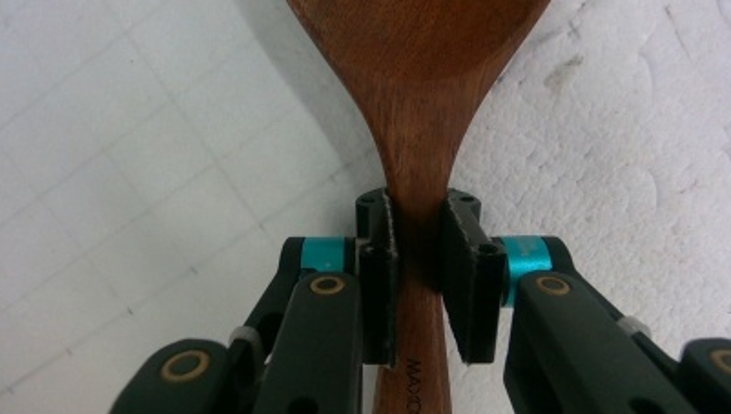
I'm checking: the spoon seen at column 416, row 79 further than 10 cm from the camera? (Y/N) N.
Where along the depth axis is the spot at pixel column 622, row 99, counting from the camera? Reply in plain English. The depth is 9.8 cm.
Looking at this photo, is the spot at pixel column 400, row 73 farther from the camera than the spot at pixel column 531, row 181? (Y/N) N.
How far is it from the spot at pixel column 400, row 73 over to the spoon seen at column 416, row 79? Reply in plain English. My estimate is 0.3 cm.
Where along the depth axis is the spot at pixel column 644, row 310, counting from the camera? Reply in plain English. It's roughly 10.7 cm from the lens.
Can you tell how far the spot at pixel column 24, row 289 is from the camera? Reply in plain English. Depth: 11.4 cm.
